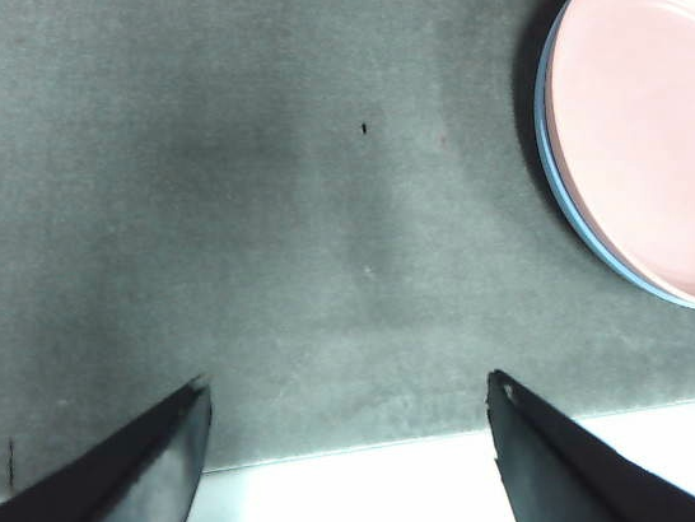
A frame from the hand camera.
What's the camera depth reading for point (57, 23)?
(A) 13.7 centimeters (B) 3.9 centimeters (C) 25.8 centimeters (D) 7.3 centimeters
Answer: C
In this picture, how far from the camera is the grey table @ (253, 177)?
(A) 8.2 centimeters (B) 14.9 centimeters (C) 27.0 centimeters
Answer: C
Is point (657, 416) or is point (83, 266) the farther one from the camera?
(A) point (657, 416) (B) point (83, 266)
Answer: A
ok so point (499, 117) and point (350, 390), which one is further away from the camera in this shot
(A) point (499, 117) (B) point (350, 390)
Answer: A
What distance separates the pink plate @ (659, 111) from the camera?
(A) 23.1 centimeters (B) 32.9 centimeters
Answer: B
